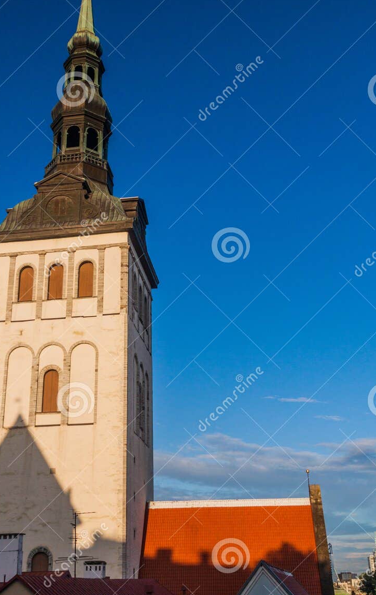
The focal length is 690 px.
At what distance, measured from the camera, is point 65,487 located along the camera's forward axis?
2928 centimetres

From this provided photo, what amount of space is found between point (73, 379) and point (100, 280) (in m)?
4.99

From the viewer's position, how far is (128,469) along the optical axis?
98.4 feet

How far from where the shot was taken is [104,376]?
31334mm

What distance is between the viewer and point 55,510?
28.9m

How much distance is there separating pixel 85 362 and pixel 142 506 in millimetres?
7611

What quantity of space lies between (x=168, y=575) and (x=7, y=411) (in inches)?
409

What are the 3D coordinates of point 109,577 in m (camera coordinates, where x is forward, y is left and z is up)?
(24.96, 2.90, -10.43)

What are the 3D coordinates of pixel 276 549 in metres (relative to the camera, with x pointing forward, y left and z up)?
(30.63, -3.97, -11.34)

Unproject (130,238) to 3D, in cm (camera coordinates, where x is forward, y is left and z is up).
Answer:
(3392, 281, 287)

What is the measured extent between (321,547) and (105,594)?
46.8 feet

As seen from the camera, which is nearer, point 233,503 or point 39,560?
point 39,560

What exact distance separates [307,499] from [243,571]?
501 centimetres

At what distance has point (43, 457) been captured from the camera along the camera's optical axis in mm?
29918

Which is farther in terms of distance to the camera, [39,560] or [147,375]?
[147,375]

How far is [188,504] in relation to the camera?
33566 mm

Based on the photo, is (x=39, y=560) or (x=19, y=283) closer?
(x=39, y=560)

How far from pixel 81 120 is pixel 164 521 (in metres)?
21.5

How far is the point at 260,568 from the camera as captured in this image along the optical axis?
1567 cm

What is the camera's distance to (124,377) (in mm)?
31207

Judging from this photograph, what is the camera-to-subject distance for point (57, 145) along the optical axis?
1499 inches
